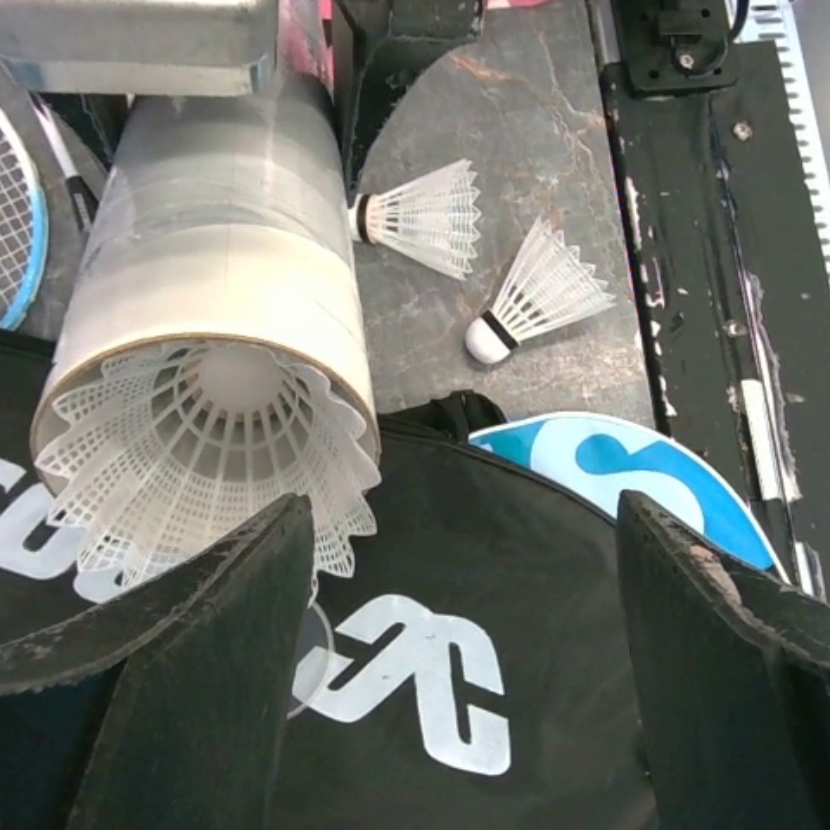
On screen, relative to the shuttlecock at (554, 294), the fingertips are lower.
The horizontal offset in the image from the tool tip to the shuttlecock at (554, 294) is 47 mm right.
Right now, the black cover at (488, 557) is 231 mm from the gripper tips.
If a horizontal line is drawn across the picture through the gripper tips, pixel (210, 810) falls below it.
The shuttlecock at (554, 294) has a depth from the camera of 395 mm.
